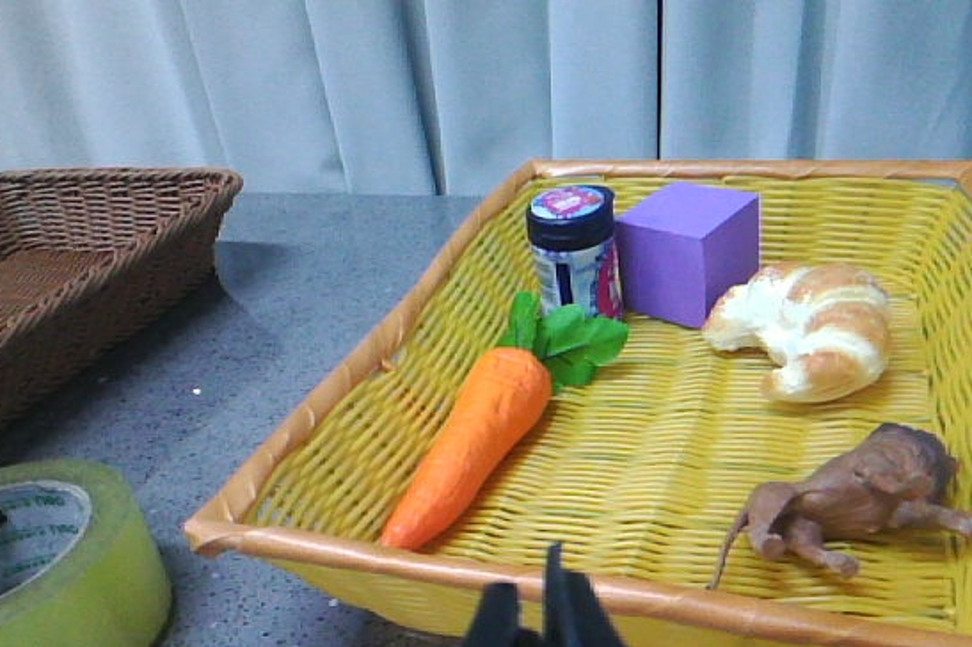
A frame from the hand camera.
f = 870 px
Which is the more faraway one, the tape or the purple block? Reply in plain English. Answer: The purple block lies farther out.
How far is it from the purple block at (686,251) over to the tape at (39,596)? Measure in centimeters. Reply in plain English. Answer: ~34.8 centimeters
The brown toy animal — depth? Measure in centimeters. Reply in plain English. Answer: About 33.3 centimeters from the camera.
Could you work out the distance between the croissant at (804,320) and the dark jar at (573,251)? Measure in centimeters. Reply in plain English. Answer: Just about 12.4 centimeters.
